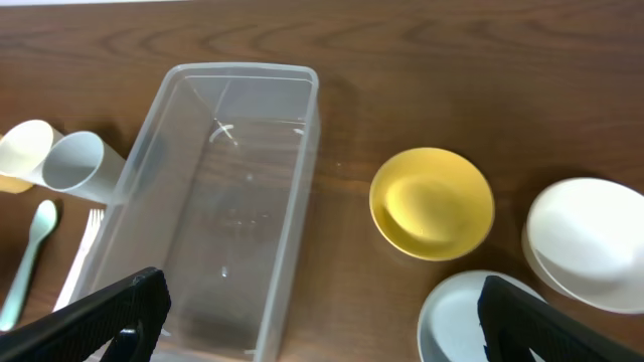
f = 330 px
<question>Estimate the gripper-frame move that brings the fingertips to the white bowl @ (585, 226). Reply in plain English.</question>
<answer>You'd move 273 mm right, 112 mm down and 214 mm forward.</answer>
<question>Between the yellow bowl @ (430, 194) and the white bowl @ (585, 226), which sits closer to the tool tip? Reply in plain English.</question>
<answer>The closer one is the yellow bowl.</answer>
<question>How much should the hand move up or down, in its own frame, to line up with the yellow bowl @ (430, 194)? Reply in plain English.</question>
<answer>Go 99 mm down.</answer>
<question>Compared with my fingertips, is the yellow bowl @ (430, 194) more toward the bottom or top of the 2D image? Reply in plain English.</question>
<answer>The yellow bowl @ (430, 194) is closer to the top edge than the fingertips.</answer>
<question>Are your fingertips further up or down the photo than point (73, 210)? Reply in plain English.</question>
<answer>In the photo, the fingertips appear further down.</answer>
